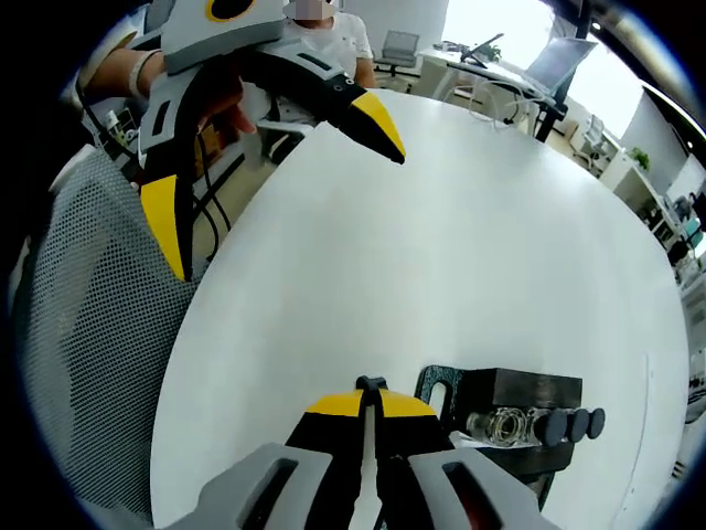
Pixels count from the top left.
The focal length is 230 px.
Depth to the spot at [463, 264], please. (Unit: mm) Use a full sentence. The camera's distance to the spot at [463, 264] comes out to 177 mm.
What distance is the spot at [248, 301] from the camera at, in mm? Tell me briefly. The spot at [248, 301] sits 154 mm from the camera.
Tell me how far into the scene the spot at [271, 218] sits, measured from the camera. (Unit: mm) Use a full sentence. In this image, the depth of the spot at [271, 218] is roughly 191 mm.
